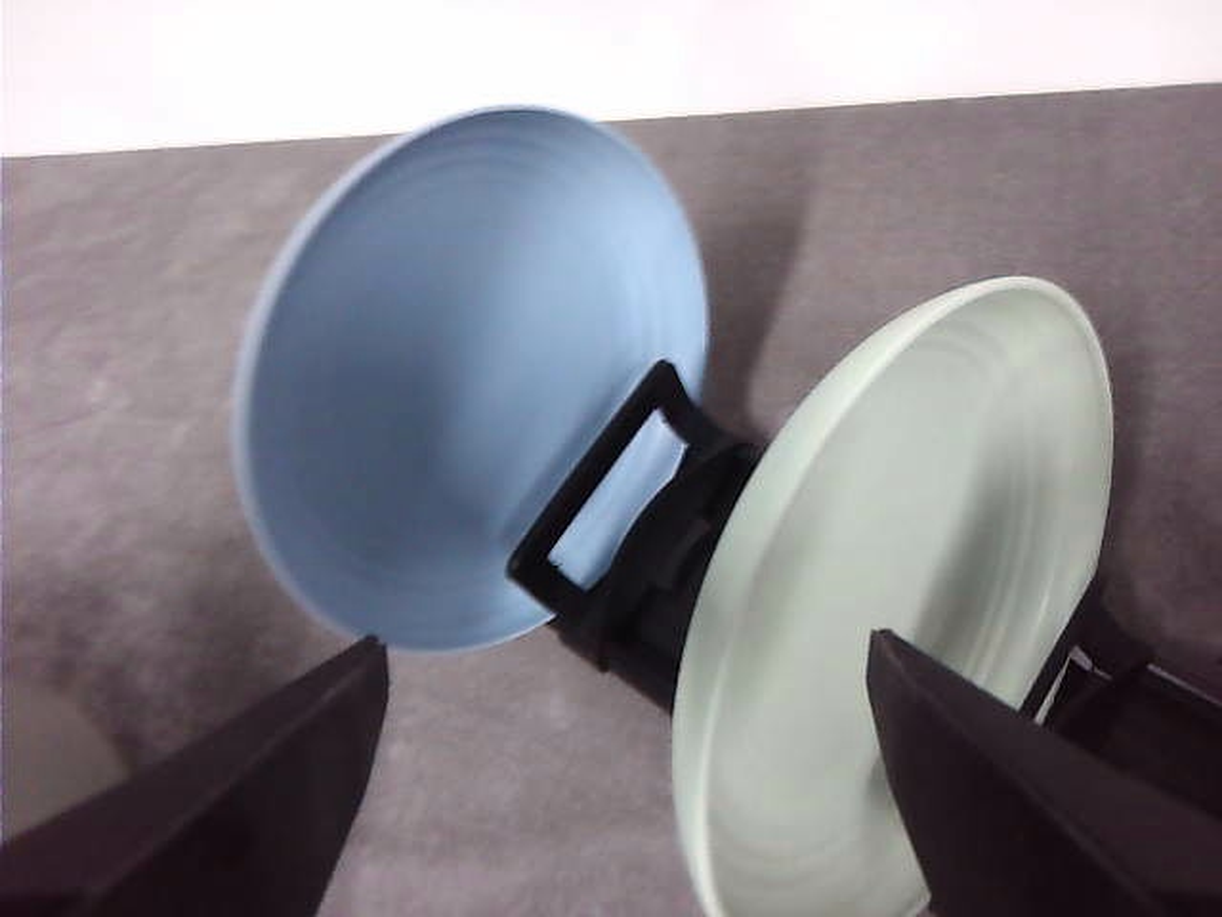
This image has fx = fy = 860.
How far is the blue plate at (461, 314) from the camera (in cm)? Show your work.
Actual size ≈ 19.4 cm
Edges: (302, 605), (612, 134)
Size in pixels = sqrt((612 - 302)^2 + (605 - 134)^2) = 564 px
Depth = focal length * actual size / size in pixels = 860 * 19.4 / 564 = 29.6 cm
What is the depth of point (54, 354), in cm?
56.3
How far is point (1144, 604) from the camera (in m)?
0.32
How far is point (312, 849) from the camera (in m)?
0.10
